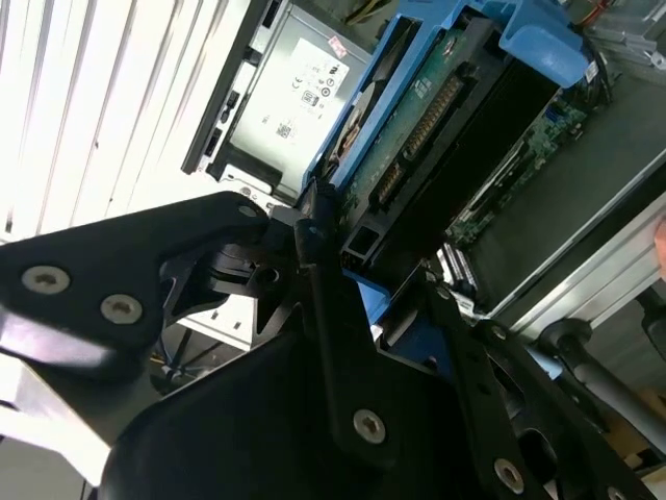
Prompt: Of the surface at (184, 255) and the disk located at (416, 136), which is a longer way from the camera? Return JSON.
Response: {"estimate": "disk located at (416, 136)"}

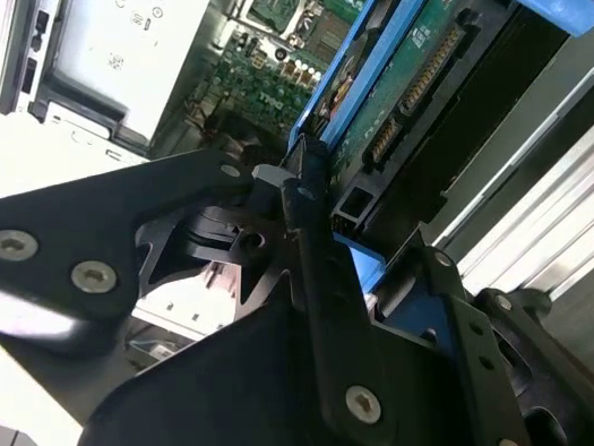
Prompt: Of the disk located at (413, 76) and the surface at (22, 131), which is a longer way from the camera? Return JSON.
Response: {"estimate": "surface at (22, 131)"}

